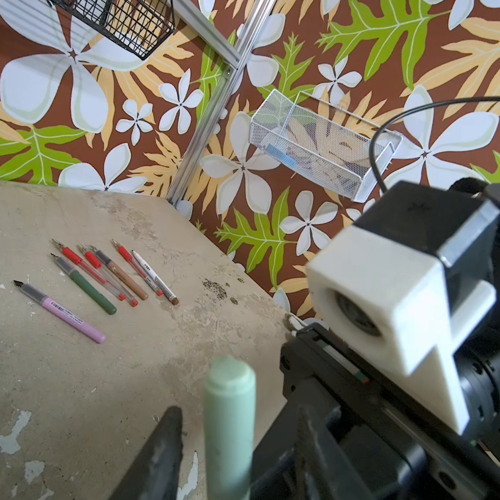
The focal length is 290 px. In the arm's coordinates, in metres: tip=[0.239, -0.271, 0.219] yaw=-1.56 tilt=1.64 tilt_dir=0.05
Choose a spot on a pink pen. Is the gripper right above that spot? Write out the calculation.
Pink pen: at (28, 288)
Spot straight below the gripper: (239, 423)
Error right in the picture ≈ -0.174 m
Error up in the picture ≈ 0.234 m
Picture right, in the arm's axes = (cos(yaw), sin(yaw)) = (cos(-1.56), sin(-1.56)) = (0.011, -1.000)
Picture up, in the arm's axes = (-sin(yaw), cos(yaw)) = (1.000, 0.011)
Move = error right · picture right + error up · picture up = -0.174 · (0.011, -1.000) + 0.234 · (1.000, 0.011) = (0.232, 0.177) m
Target = tip + move = (0.239, -0.271) + (0.232, 0.177) = (0.471, -0.094) m
Length of the move = √(0.232² + 0.177²) = 0.292 m
Lined up (within 0.02 m)? 0.292 ≥ 0.02, so no
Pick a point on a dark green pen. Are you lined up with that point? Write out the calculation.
Dark green pen: at (65, 265)
Spot straight below the gripper: (239, 423)
Error right in the picture ≈ -0.169 m
Error up in the picture ≈ 0.301 m
Picture right, in the arm's axes = (cos(yaw), sin(yaw)) = (cos(-1.56), sin(-1.56)) = (0.011, -1.000)
Picture up, in the arm's axes = (-sin(yaw), cos(yaw)) = (1.000, 0.011)
Move = error right · picture right + error up · picture up = -0.169 · (0.011, -1.000) + 0.301 · (1.000, 0.011) = (0.299, 0.172) m
Target = tip + move = (0.239, -0.271) + (0.299, 0.172) = (0.538, -0.099) m
Length of the move = √(0.299² + 0.172²) = 0.345 m
Lined up (within 0.02 m)? 0.345 ≥ 0.02, so no
